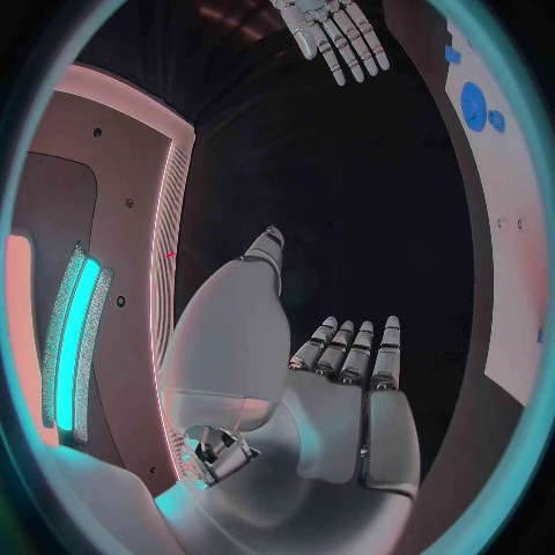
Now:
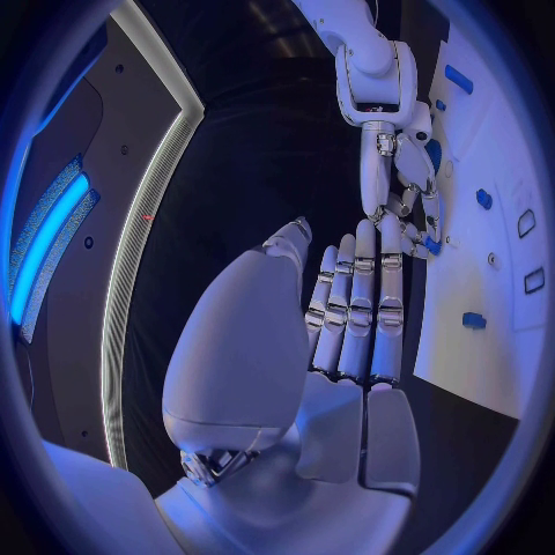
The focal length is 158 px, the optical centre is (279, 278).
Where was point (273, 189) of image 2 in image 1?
[284, 182]
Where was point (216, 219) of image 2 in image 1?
[235, 233]
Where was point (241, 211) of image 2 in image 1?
[257, 217]
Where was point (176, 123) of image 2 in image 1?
[170, 154]
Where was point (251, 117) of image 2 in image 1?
[241, 116]
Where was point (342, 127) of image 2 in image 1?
[338, 87]
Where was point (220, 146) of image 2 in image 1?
[219, 158]
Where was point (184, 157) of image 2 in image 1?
[189, 183]
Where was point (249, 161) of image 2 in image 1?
[252, 162]
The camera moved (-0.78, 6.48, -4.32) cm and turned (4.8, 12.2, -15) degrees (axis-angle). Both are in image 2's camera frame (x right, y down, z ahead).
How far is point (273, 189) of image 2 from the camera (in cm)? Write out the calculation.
Same point in image 1: (284, 182)
Lens distortion: too large to triangulate
Depth ≈ 82.6 cm
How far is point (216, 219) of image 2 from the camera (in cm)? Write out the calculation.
Same point in image 1: (235, 233)
Lens distortion: too large to triangulate
Depth ≈ 90.2 cm
